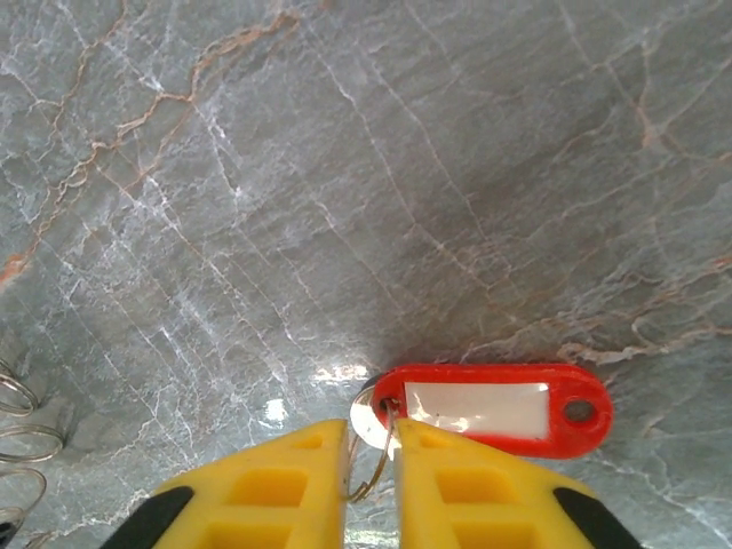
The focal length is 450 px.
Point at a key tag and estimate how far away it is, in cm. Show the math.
Position in the image: (532, 411)
Endpoints: (351, 411), (612, 411)
Size in pixels = 612 - 351 = 261 px
Actual size ≈ 5.6 cm
Distance from the camera = focal length * actual size / size in pixels = 450 * 5.6 / 261 = 9.7 cm
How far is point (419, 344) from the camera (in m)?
0.099
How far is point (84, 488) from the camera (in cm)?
15.9
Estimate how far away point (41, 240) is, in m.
0.130
